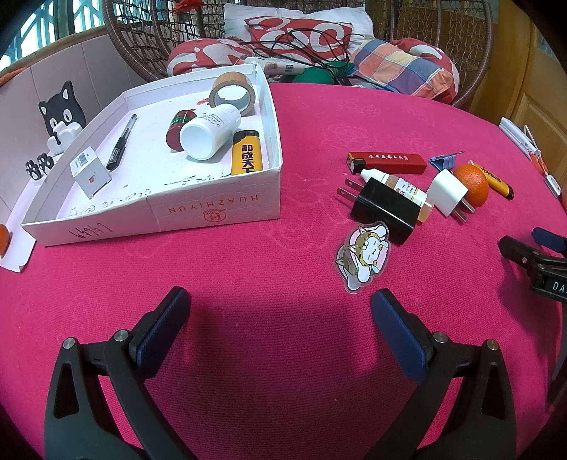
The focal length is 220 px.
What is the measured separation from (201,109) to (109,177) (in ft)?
0.50

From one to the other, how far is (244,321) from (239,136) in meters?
0.15

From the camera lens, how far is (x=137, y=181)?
0.17 m

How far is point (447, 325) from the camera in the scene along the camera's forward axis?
98 millimetres

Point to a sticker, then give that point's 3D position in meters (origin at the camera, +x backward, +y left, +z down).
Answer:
[363, 255], at (-0.112, -0.045, 0.012)

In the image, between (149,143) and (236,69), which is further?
(236,69)

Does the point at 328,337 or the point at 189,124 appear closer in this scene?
the point at 328,337

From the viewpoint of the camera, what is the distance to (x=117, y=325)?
0.10 metres

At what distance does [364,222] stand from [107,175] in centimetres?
23.6

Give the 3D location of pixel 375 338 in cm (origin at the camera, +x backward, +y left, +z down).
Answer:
(-10.0, -5.1, 5.6)

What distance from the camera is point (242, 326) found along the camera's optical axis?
105 mm

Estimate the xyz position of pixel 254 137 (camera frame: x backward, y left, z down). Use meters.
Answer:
(-0.176, 0.023, -0.084)

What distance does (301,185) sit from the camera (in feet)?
0.53

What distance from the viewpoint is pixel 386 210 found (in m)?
0.12

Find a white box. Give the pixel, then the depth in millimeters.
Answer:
(213, 209), 123 millimeters

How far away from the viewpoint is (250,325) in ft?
0.35

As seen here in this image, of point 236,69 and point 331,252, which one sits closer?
point 331,252

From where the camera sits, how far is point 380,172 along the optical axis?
0.15 meters
